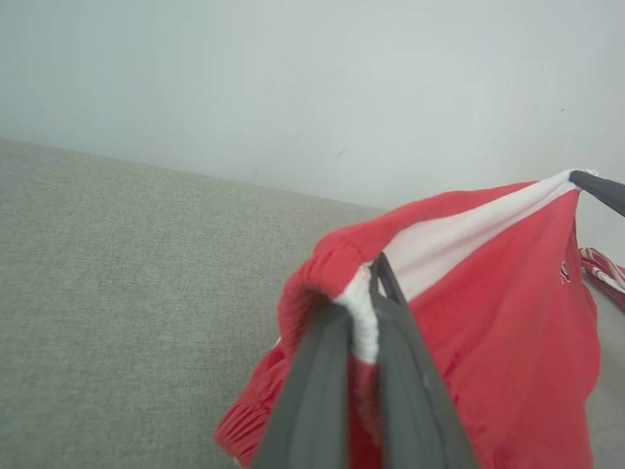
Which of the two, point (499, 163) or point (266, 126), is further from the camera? Point (499, 163).
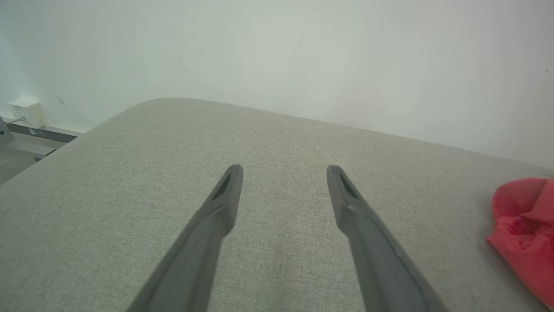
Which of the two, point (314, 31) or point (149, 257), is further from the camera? Point (314, 31).
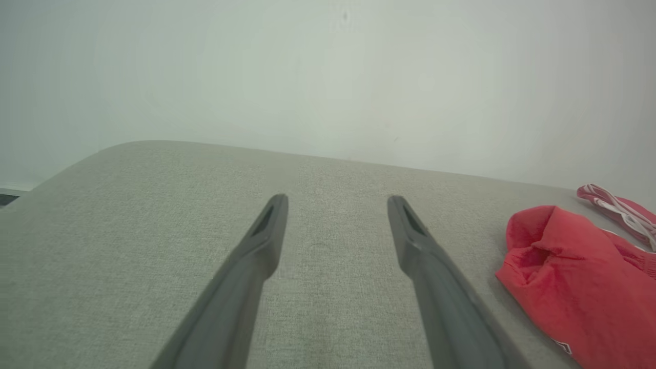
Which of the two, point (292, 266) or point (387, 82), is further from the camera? Point (387, 82).
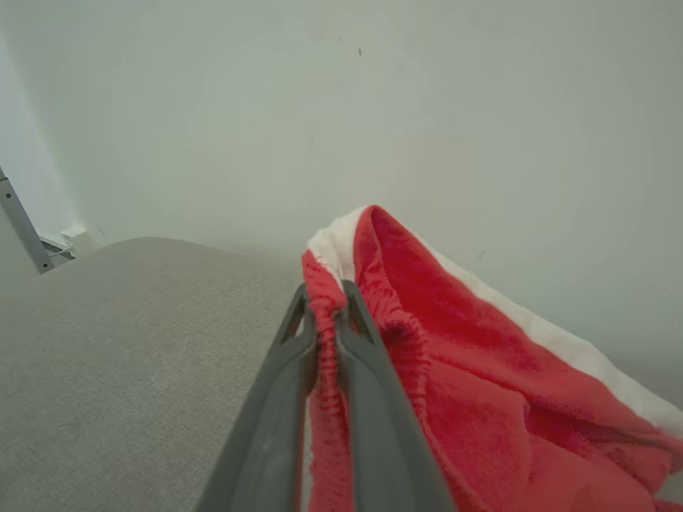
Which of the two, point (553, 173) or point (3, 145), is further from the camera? Point (3, 145).
